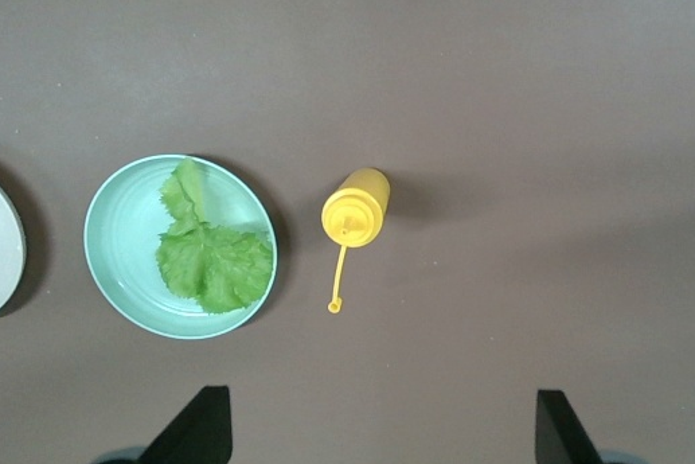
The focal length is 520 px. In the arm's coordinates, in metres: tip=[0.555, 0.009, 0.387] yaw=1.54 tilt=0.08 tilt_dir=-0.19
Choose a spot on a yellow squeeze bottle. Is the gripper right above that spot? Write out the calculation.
Yellow squeeze bottle: at (355, 209)
Going straight down, the gripper lands at: (413, 197)
Gap right in the image ≈ -0.041 m
Gap up in the image ≈ 0.017 m, after correcting for the viewing angle (in raw pixels, the point is below the landing spot)
Image right, in the arm's axes = (cos(yaw), sin(yaw)) = (cos(1.54), sin(1.54)) = (0.031, 1.000)
Image up, in the arm's axes = (-sin(yaw), cos(yaw)) = (-1.000, 0.031)
Move = gap right · image right + gap up · image up = -0.041 · (0.031, 1.000) + 0.017 · (-1.000, 0.031) = (-0.018, -0.040) m
Goal = tip + move = (0.555, 0.009) + (-0.018, -0.040) = (0.537, -0.031) m
Length of the move = √((-0.018)² + (-0.040)²) = 0.044 m
Lined up (within 0.02 m)? 0.044 ≥ 0.02, so no
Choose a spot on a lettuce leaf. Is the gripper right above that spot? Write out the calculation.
Lettuce leaf: at (218, 266)
Going straight down, the gripper lands at: (413, 197)
Gap right in the image ≈ -0.206 m
Gap up in the image ≈ -0.069 m
Image right, in the arm's axes = (cos(yaw), sin(yaw)) = (cos(1.54), sin(1.54)) = (0.031, 1.000)
Image up, in the arm's axes = (-sin(yaw), cos(yaw)) = (-1.000, 0.031)
Move = gap right · image right + gap up · image up = -0.206 · (0.031, 1.000) + (-0.069) · (-1.000, 0.031) = (0.063, -0.208) m
Goal = tip + move = (0.555, 0.009) + (0.063, -0.208) = (0.618, -0.199) m
Length of the move = √(0.063² + (-0.208)²) = 0.217 m
Lined up (within 0.02 m)? 0.217 ≥ 0.02, so no
